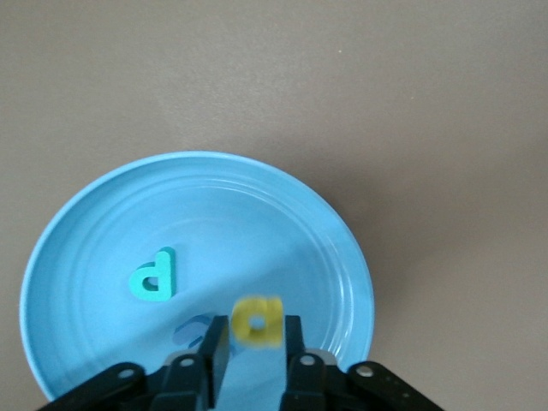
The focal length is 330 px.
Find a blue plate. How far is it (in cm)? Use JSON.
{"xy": [246, 230], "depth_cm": 19.8}
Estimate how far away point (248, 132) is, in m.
0.196
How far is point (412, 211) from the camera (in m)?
0.212
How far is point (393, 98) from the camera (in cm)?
19.9
